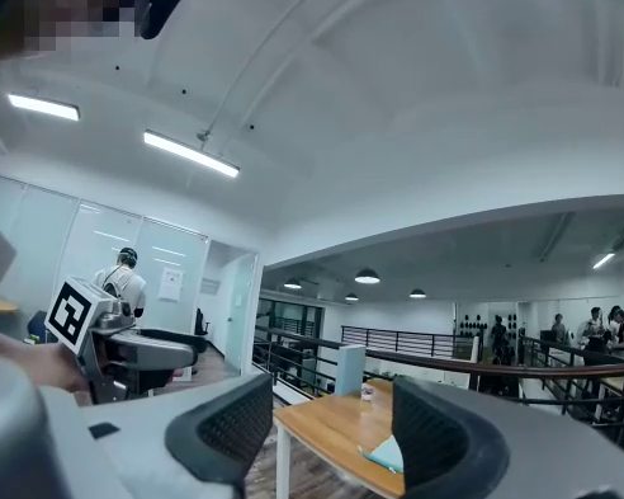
The pouch @ (382, 453) lies at a distance from the spot at (377, 224) of about 1.88 m.
The real-world distance between the table @ (322, 432) and the spot at (173, 349) is approximately 0.80 m.
Looking through the camera, the pouch @ (382, 453) is about 0.41 m away.
Measured from the camera, the table @ (322, 432) is 0.59 m away.
From the spot at (299, 207) to the spot at (367, 276) it is 1.85 m.
